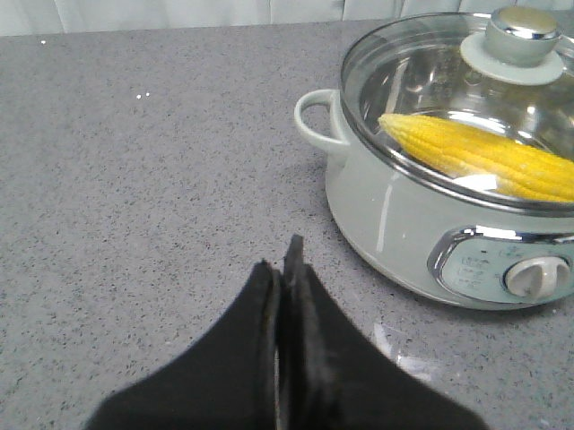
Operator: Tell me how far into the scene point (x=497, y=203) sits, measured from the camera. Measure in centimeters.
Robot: ~26.4 cm
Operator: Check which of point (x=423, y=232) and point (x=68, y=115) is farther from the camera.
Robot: point (x=68, y=115)
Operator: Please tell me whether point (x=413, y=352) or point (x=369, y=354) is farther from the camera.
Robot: point (x=413, y=352)
